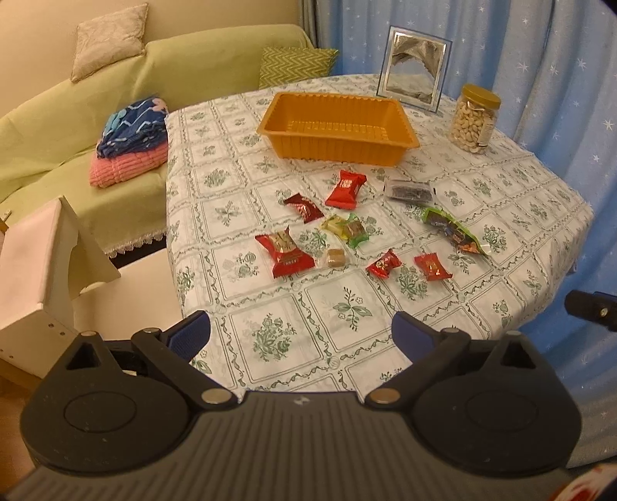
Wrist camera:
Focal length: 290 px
Depth ordering question: the surface at [157, 210] in front of the surface at [301, 251] relative to the camera? Return JSON.

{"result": false}

What's the z-distance of the surface at [131, 253] from the camera in centimetres? Return JSON.

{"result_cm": 121.6}

distance the surface at [131, 253] and the surface at [157, 210]
[centimetres] Return JSON.

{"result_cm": 27.7}

farther from camera: the surface at [60, 160] or the surface at [430, 303]? Return JSON.

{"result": "surface at [60, 160]"}

How far does the surface at [301, 251] sit from the surface at [430, 303] in centimetres? Return JSON.

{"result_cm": 16.4}

Going by depth from the camera, is the surface at [529, 195] the nearer one relative to the surface at [97, 101]? Return JSON.

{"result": true}

